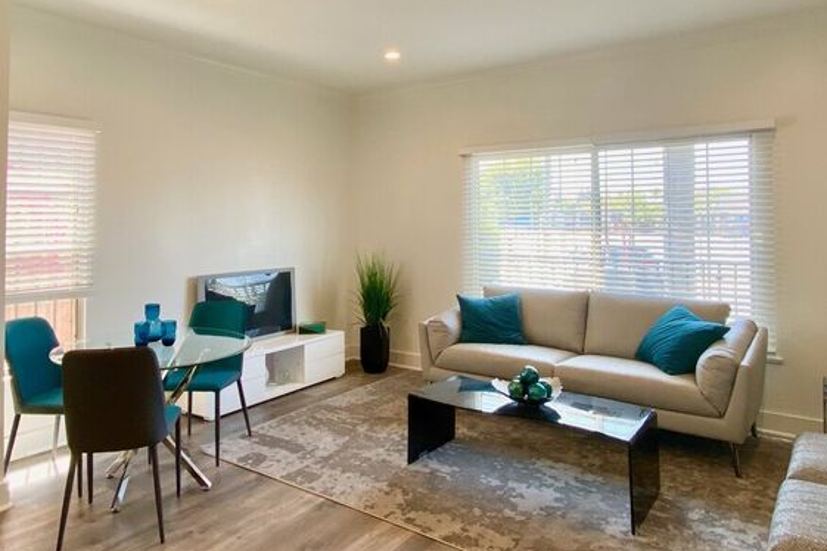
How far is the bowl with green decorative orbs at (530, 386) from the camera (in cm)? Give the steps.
Edges: (492, 380), (560, 389)
Real size ≈ 40.3 cm
Size in the image = √((560 - 492)² + (389 - 380)²) = 69 px
Focal length ≈ 570 px
Depth = focal length × real size / size in the image = 570 × 40.3 / 69 = 332.9 cm
